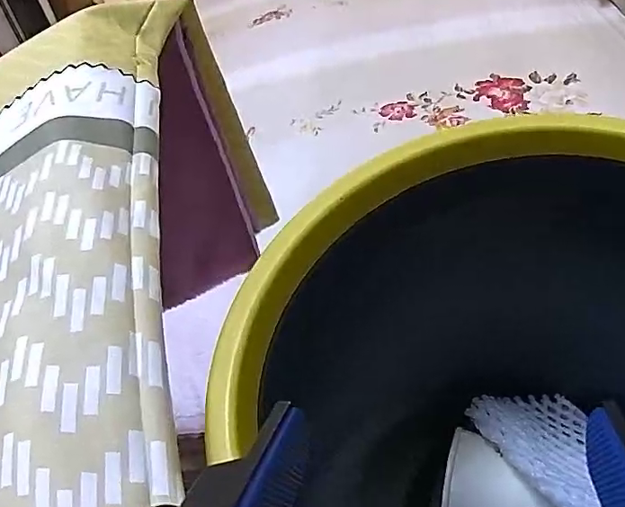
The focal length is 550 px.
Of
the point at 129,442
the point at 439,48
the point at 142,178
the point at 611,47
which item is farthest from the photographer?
the point at 439,48

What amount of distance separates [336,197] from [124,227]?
86mm

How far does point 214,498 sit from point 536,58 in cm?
119.3

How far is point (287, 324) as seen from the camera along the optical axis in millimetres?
212

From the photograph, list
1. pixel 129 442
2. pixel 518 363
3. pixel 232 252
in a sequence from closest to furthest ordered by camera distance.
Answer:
pixel 129 442, pixel 518 363, pixel 232 252

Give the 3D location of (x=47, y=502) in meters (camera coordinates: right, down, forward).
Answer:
(-0.076, 0.064, 0.127)

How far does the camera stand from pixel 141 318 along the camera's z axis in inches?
6.99

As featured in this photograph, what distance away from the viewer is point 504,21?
1.215 m

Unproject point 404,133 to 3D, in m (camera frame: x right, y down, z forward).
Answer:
(0.168, -0.228, 1.023)

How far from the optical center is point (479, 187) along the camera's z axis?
0.236 m

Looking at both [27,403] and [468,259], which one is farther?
[468,259]

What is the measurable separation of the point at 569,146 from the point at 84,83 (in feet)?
0.803

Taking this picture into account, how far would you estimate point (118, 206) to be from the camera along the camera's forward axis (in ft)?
0.695

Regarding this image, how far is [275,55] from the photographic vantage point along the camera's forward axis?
4.689 feet

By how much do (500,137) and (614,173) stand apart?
0.173 feet

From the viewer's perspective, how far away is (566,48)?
3.518 ft

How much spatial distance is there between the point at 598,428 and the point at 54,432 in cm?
14.2

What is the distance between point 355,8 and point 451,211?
142.9 centimetres

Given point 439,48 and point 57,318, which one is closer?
point 57,318

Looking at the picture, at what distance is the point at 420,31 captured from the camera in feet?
4.216

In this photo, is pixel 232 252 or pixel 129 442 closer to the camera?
pixel 129 442

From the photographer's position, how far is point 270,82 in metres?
1.326

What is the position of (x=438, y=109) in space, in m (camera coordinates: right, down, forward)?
(0.239, -0.286, 1.045)
